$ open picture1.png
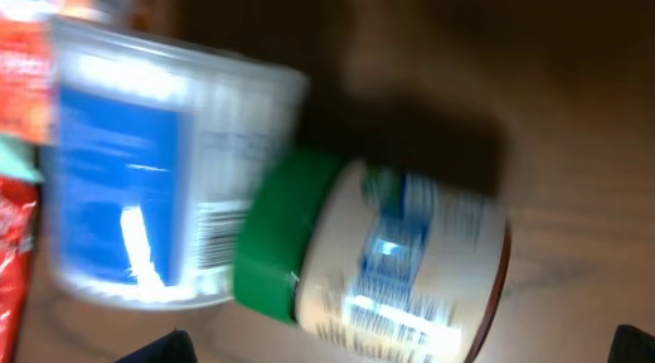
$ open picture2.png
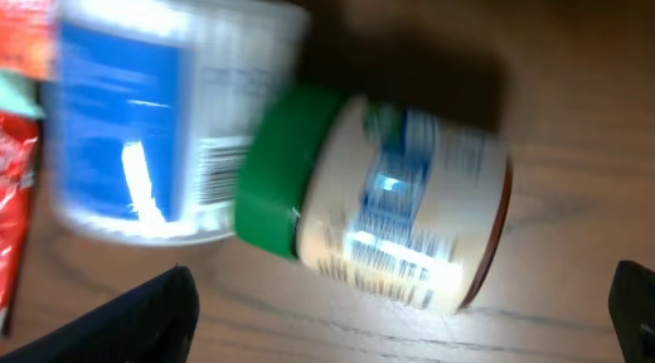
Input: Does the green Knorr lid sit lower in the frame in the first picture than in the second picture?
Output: Yes.
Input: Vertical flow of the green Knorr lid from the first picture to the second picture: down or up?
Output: Up.
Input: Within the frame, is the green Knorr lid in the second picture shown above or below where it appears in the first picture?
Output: Above.
